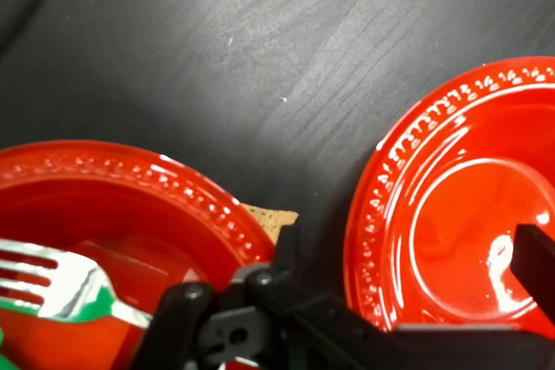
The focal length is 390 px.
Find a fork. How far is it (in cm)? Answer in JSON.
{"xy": [80, 297], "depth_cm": 14.0}
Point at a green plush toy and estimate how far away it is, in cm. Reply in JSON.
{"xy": [6, 368], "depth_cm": 12.7}
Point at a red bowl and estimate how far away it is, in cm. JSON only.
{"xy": [103, 200], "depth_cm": 15.6}
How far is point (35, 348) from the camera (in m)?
0.142
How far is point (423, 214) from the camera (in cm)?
21.5
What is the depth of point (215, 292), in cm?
11.0
